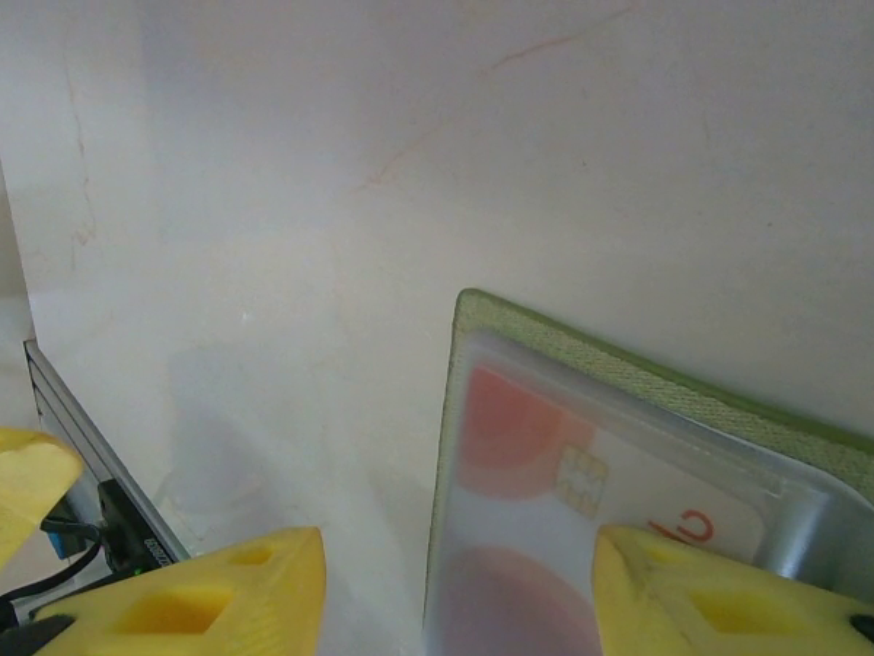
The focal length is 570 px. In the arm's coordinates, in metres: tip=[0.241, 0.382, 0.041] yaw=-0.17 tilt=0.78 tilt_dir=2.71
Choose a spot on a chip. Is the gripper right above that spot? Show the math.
Chip: at (581, 478)
Where the gripper would land: (521, 514)
Error right in the picture ~ 0.012 m
Error up in the picture ~ 0.012 m
Picture right, in the arm's axes = (cos(yaw), sin(yaw)) = (cos(-0.17), sin(-0.17)) = (0.986, -0.169)
Picture up, in the arm's axes = (-sin(yaw), cos(yaw)) = (0.169, 0.986)
Move = error right * picture right + error up * picture up = 0.012 * (0.986, -0.169) + 0.012 * (0.169, 0.986) = (0.014, 0.010) m
Goal = tip + move = (0.241, 0.382) + (0.014, 0.010) = (0.255, 0.392) m
Distance to move = sqrt(0.014**2 + 0.010**2) = 0.017 m
Lined up (within 0.02 m)? 0.017 < 0.02, so yes
